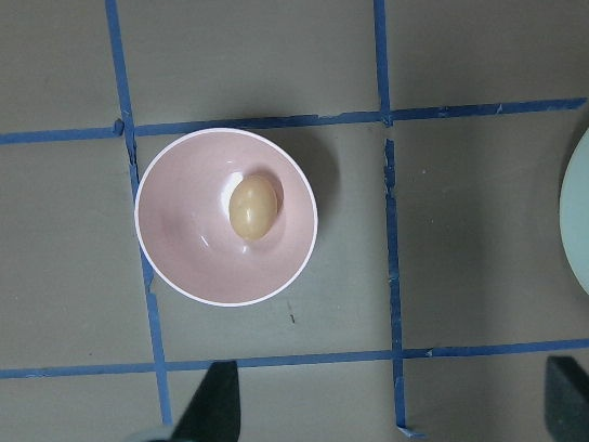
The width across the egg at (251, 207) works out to 4.5 cm.
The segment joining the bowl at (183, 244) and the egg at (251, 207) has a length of 7.3 cm.
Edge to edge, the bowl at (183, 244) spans 14.8 cm.
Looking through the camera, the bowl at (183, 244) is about 44.9 cm away.
